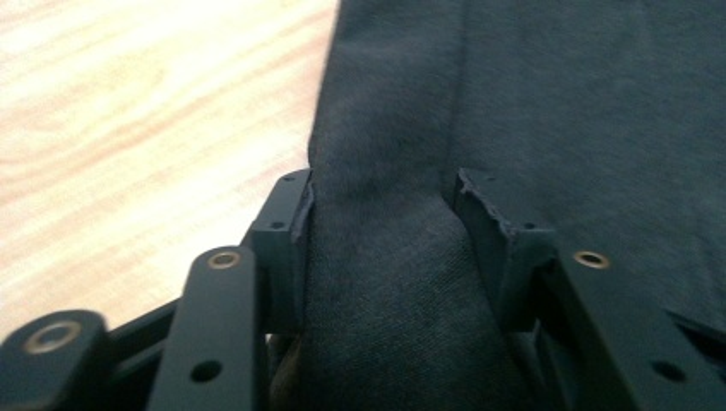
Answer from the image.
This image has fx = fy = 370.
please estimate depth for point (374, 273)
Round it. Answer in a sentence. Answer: The camera sees point (374, 273) at a depth of 9 cm.
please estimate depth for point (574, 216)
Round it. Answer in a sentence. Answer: The camera sees point (574, 216) at a depth of 10 cm.
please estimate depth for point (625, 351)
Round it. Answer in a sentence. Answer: The camera sees point (625, 351) at a depth of 5 cm.
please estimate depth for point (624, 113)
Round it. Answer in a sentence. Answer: The camera sees point (624, 113) at a depth of 11 cm.
